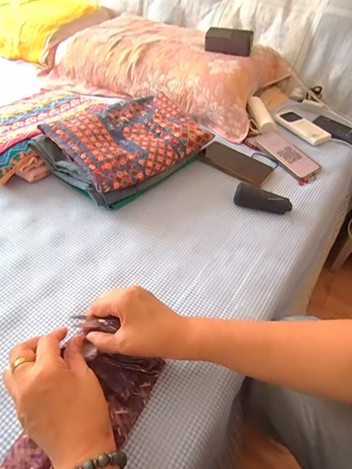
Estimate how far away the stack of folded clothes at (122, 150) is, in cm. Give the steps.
Edges: (54, 175), (207, 131)
Real size ≈ 33.9 cm
Size in pixels = √((207 - 54)² + (175 - 131)²) = 159 px
Focal length ≈ 310 px
Distance = focal length · real size / size in pixels = 310 · 33.9 / 159 = 66.1 cm
